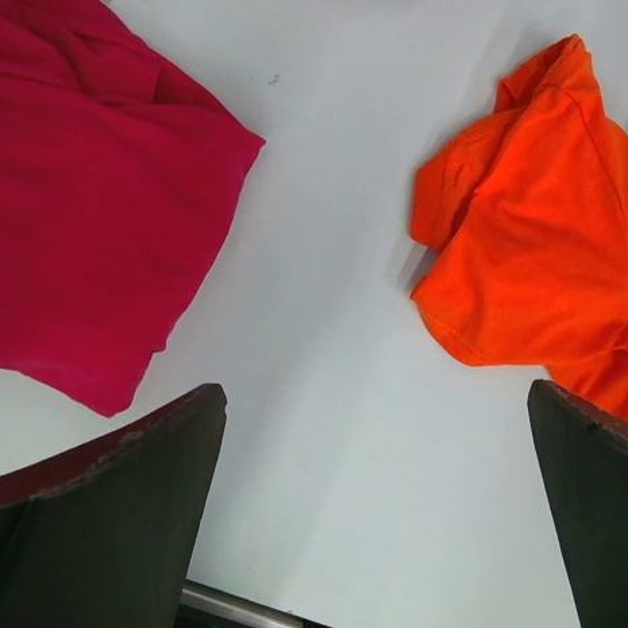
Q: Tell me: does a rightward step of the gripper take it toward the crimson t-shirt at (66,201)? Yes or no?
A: No
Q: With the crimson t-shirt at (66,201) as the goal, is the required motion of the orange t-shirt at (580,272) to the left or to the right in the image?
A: Left
